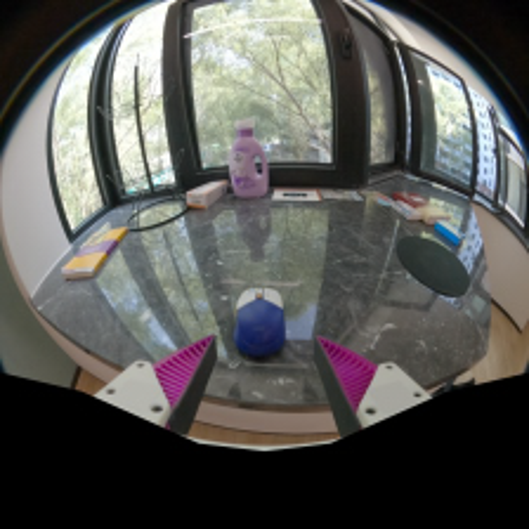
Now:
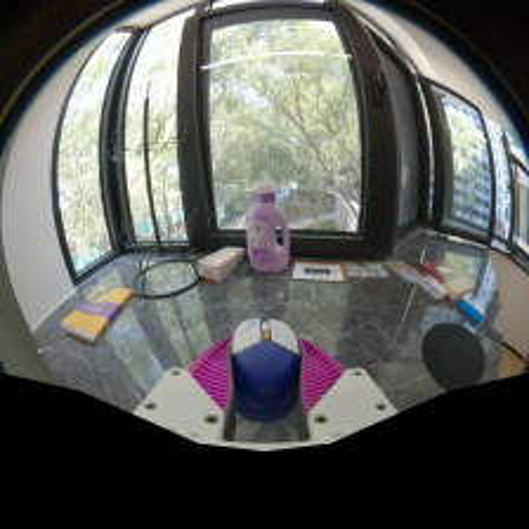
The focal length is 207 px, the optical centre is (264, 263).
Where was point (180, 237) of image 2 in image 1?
[169, 183]
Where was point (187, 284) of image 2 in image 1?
[177, 214]
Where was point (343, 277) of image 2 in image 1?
[319, 198]
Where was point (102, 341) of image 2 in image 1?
[100, 272]
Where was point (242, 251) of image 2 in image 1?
[225, 183]
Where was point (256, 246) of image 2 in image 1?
[238, 175]
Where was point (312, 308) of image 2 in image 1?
[291, 218]
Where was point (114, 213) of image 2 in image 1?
[104, 171]
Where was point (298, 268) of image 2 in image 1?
[277, 193]
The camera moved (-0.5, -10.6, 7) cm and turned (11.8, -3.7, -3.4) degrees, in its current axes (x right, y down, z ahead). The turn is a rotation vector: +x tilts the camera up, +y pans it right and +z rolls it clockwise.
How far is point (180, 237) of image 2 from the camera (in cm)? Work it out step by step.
Match in image 1: (169, 183)
Lens distortion: too large to triangulate
Estimated depth ≈ 80.7 cm
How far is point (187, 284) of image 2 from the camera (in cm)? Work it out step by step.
Match in image 1: (177, 214)
Lens distortion: too large to triangulate
Estimated depth ≈ 59.2 cm
